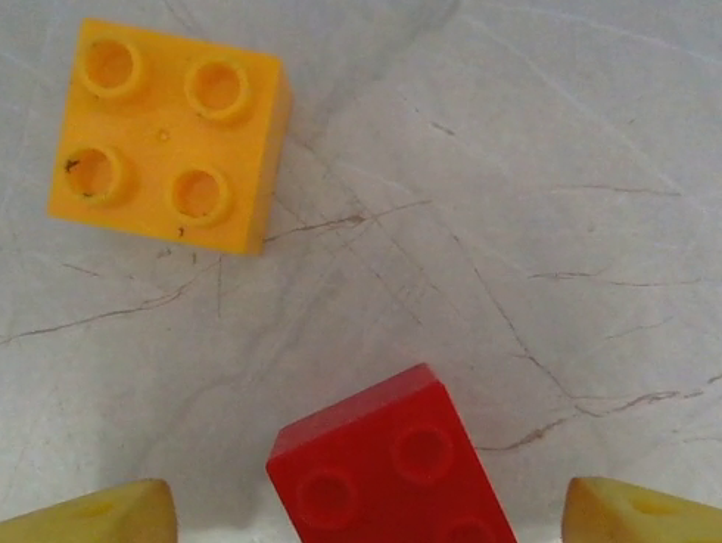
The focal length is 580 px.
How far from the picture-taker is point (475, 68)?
0.11 meters

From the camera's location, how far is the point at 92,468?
0.11 metres

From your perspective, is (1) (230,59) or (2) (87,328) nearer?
(1) (230,59)

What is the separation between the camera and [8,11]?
4.22 inches

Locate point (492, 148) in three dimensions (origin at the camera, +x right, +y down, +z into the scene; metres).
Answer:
(0.025, -0.023, 0.110)

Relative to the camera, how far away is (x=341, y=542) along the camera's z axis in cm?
9.0

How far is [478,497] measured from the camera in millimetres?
91

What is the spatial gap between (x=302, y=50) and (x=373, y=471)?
0.249 feet

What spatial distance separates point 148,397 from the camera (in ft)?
0.36

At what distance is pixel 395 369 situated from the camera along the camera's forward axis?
0.360 ft

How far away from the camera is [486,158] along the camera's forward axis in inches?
4.32

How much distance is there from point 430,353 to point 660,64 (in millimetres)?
70

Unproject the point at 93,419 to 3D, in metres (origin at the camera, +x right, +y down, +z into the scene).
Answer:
(-0.051, 0.028, 0.108)

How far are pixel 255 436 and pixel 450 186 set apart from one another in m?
0.06

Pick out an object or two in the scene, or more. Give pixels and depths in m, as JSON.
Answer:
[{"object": "red lego", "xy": [391, 496], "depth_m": 0.090}, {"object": "yellow-orange lego", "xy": [170, 135], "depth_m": 0.089}]

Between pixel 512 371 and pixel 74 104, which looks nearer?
pixel 74 104

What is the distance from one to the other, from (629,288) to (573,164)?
26mm

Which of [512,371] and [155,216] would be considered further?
[512,371]
